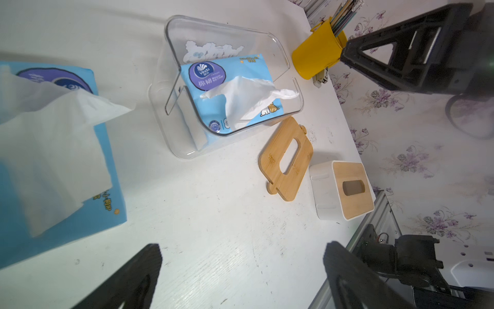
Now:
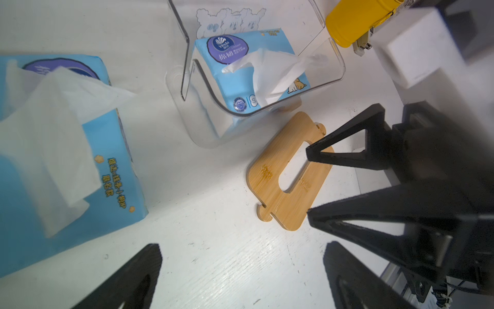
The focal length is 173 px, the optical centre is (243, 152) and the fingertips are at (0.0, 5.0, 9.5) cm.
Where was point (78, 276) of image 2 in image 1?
[45, 281]
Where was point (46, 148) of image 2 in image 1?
[58, 153]
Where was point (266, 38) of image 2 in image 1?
[245, 65]
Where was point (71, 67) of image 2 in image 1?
[65, 77]
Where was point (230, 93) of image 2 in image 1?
[206, 114]
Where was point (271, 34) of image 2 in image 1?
[250, 61]
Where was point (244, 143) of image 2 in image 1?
[219, 155]
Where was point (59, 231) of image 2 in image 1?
[44, 231]
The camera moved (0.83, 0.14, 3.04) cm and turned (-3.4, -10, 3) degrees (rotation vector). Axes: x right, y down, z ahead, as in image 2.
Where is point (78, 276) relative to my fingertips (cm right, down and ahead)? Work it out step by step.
Match in image 1: (45, 281)
Lens distortion: small
Corrected for the turn = (45, 281) rotated by (3.4, 10, -3) degrees = (114, 256)
Shift in x = 114 − 78 = 36 px
Pixels from centre = 114 − 243 = -129 px
Depth = (focal length × move right − pixels from centre × move ahead) / shift = (173 × 0.83 − (-129) × 3.04) / 36 = (143.59 − (-392.16)) / 36 = 535.75 / 36 = 14.9 cm
Right of the camera ≈ -14.3 cm
Down from the camera ≈ 10.0 cm
Offset = (right, down, depth) − fingertips = (-14.3, 10.0, 14.9) − (0.0, 5.0, 9.5) = (-14.3, 5.0, 5.4) cm
Would closing now pinch that exact spot? no
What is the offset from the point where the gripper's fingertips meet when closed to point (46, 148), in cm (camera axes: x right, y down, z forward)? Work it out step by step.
Match in image 1: (58, 153)
Lens distortion: small
Corrected for the turn = (58, 153) rotated by (3.4, 10, -3) degrees = (113, 151)
Shift in x = 113 − 46 = 67 px
Pixels from centre = 113 − 243 = -130 px
Depth = (focal length × move right − pixels from centre × move ahead) / shift = (173 × 0.83 − (-130) × 3.04) / 67 = (143.59 − (-395.2)) / 67 = 538.79 / 67 = 8.0 cm
Right of the camera = (x − centre x) × depth / focal length = (46 − 243) × 8.0 / 173 = -9.1 cm
Down from the camera = (y − centre y) × depth / focal length = (148 − 152) × 8.0 / 173 = -0.2 cm
Offset = (right, down, depth) − fingertips = (-9.1, -0.2, 8.0) − (0.0, 5.0, 9.5) = (-9.1, -5.2, -1.5) cm
Would closing now pinch that exact spot? no
